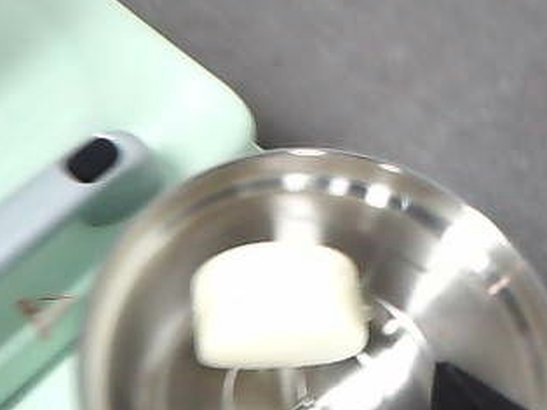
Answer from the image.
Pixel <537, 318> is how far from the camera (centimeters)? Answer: 26.0 centimeters
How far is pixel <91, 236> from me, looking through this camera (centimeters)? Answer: 31.2 centimeters
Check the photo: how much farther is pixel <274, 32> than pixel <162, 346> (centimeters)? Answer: 21.8 centimeters
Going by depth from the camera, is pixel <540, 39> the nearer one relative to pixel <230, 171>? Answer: No
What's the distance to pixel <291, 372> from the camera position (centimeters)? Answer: 29.5 centimeters
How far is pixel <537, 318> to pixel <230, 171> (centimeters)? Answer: 11.0 centimeters
